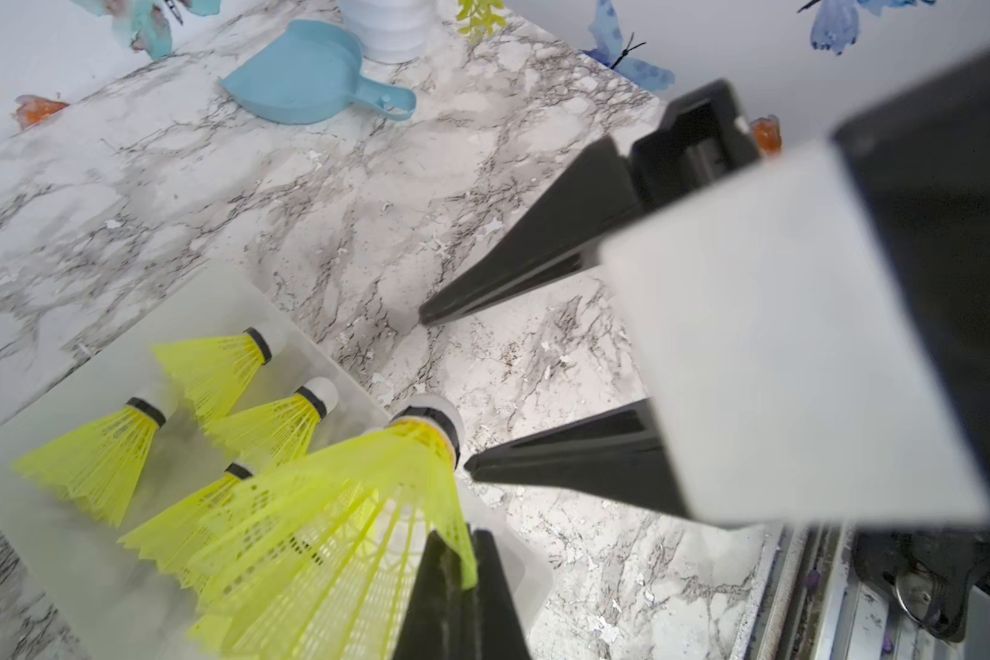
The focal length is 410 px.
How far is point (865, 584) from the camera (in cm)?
29.4
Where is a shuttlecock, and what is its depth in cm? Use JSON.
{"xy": [213, 367], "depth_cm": 27.0}
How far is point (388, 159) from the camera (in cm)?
41.0
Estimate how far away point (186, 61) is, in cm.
43.4
